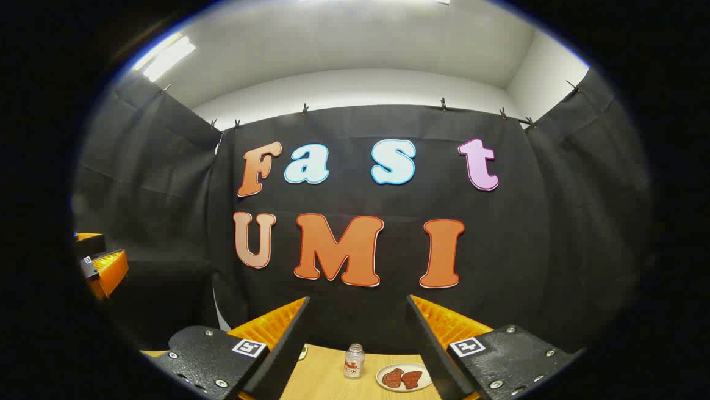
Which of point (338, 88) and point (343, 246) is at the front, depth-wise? Point (343, 246).
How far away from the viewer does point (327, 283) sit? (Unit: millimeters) 721 mm.
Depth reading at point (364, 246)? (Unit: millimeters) 738 mm.
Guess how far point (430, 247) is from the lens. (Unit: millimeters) 702 mm.
